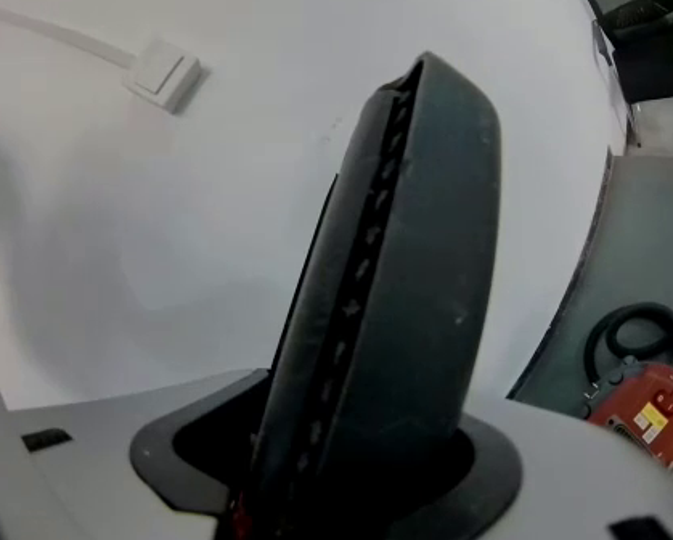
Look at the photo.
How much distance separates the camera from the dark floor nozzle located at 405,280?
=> 6.2 cm
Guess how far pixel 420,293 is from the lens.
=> 6.2 cm
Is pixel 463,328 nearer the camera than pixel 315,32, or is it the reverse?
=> Pixel 463,328
